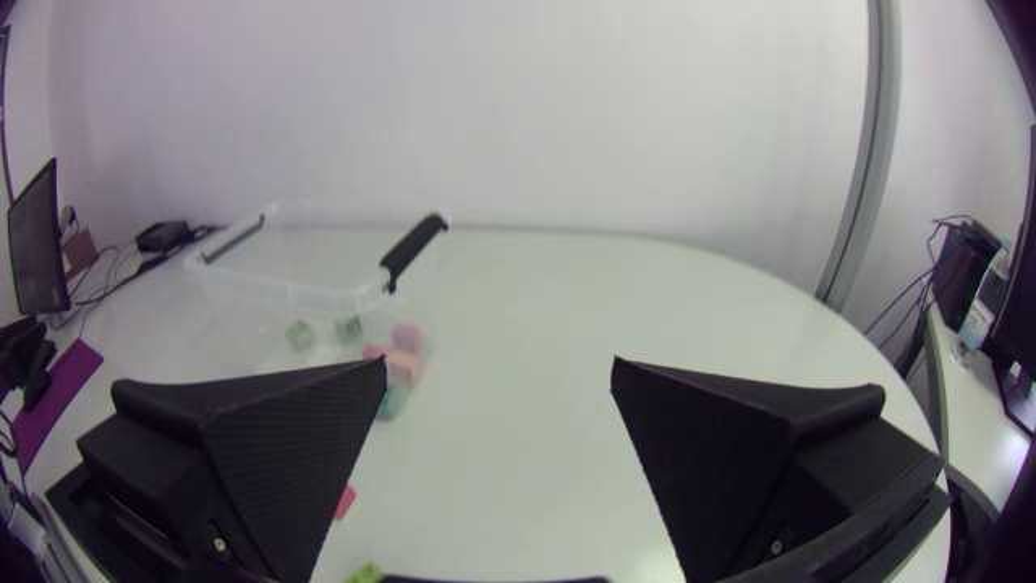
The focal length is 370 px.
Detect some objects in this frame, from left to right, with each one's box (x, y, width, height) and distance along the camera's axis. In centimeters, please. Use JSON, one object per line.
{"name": "clear plastic bin", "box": [185, 201, 263, 193], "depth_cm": 25.5}
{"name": "green block", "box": [285, 321, 31, 30], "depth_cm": 30.6}
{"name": "green block", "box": [335, 314, 28, 31], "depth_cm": 27.8}
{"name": "green block", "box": [345, 560, 39, 23], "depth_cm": 20.8}
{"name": "green block", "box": [377, 384, 29, 37], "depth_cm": 35.2}
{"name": "pink block", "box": [385, 350, 36, 37], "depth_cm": 35.9}
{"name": "pink block", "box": [392, 324, 30, 31], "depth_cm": 36.2}

